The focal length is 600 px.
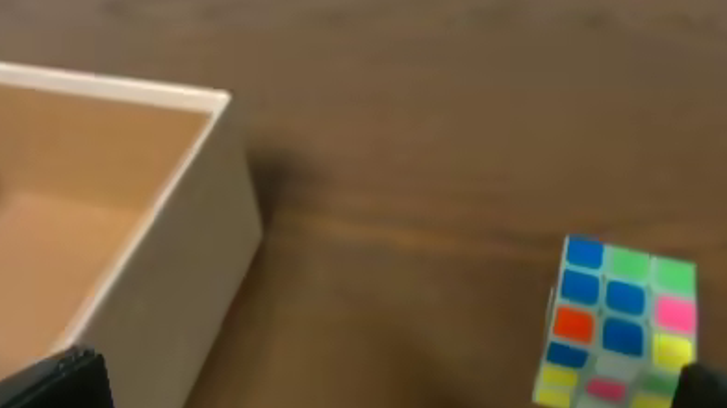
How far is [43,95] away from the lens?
0.30 metres

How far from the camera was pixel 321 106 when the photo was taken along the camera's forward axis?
0.43m

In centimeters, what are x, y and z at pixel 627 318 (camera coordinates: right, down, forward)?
(10.7, 4.6, 24.1)

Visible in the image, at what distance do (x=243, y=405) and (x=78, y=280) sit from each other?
0.12 meters

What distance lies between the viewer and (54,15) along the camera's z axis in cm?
52.6

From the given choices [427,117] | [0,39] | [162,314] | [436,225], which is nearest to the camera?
[162,314]

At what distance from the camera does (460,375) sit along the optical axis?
28.9cm

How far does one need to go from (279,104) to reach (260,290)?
15.7cm

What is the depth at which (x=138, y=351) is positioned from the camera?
23.7 centimetres

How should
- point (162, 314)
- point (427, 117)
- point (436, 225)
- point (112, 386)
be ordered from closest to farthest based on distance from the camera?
point (112, 386), point (162, 314), point (436, 225), point (427, 117)

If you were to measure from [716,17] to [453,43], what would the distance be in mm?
228

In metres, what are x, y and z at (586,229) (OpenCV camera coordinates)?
(0.130, 0.014, 0.344)

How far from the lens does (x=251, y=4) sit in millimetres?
524

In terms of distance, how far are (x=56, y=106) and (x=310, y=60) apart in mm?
207

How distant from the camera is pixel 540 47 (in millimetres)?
468

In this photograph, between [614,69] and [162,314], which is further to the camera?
[614,69]

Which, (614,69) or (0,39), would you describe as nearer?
(614,69)

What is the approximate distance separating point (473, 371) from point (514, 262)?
7.1 centimetres

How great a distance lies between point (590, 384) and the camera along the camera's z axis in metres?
0.25

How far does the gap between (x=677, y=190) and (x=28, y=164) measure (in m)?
0.39

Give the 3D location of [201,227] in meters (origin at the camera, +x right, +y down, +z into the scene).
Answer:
(-0.072, 0.010, 0.271)

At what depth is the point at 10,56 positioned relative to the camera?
486 mm

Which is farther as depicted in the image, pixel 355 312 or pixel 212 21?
pixel 212 21
